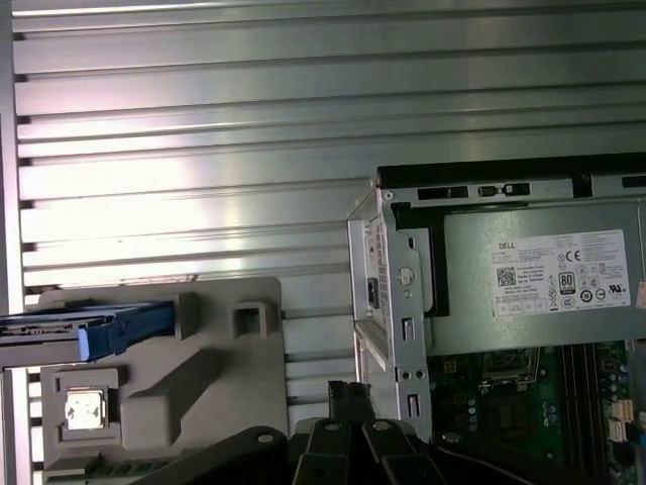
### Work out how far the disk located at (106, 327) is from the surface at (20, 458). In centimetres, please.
25.6 centimetres

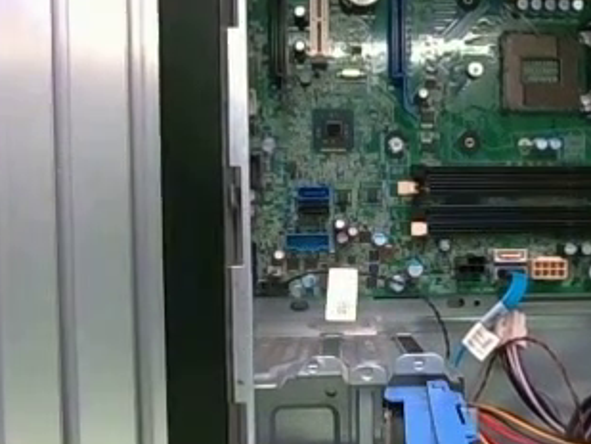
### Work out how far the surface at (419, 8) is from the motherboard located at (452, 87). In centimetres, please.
4.4 centimetres

